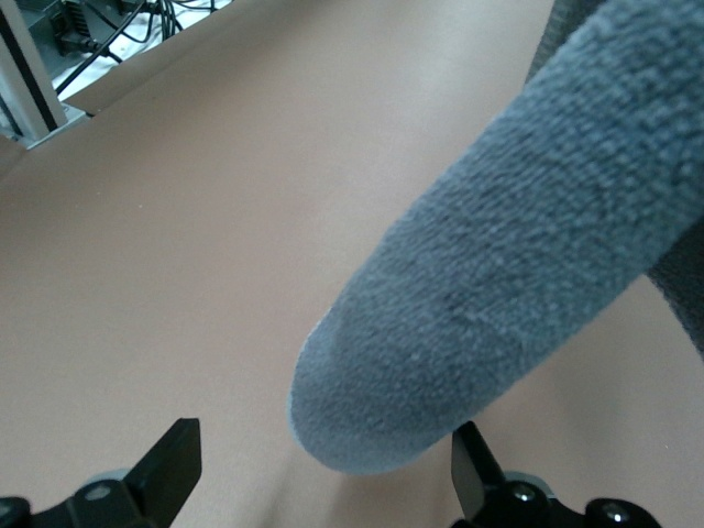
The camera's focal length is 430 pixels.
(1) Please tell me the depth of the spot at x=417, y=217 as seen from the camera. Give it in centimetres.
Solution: I'd say 11.8 centimetres.
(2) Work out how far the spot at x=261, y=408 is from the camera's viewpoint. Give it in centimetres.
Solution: Somewhere near 27.7 centimetres.
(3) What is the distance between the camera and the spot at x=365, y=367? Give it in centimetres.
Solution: The spot at x=365, y=367 sits about 12.7 centimetres away.
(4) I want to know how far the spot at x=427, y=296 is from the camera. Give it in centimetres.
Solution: Depth: 11.5 centimetres.
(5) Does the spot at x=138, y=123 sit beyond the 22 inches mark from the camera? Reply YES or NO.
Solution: NO.
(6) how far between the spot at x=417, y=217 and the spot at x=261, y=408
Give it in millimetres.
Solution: My estimate is 206 millimetres.
